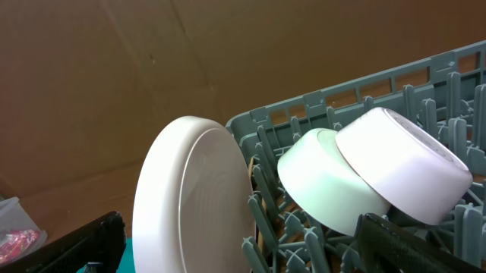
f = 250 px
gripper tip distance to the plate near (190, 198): 8 cm.
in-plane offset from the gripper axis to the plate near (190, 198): Left: 3 cm and down: 4 cm.
